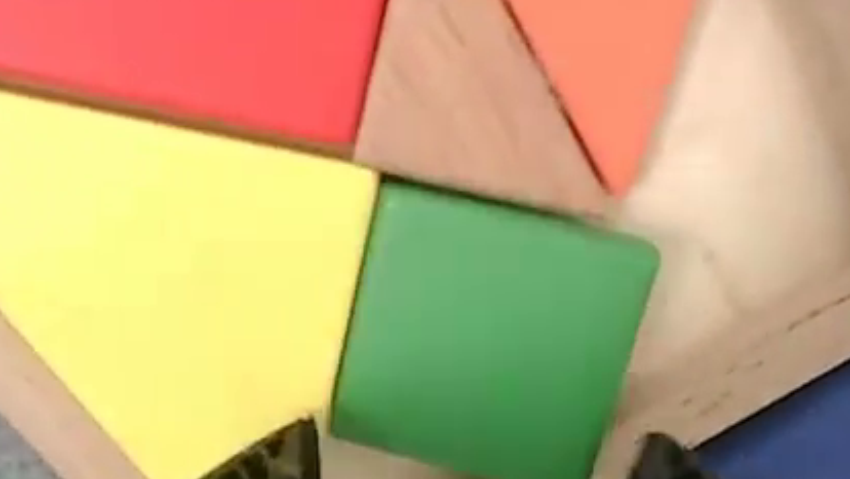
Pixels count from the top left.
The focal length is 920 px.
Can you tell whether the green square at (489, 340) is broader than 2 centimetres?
yes
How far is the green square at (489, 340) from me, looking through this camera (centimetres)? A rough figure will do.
12 centimetres
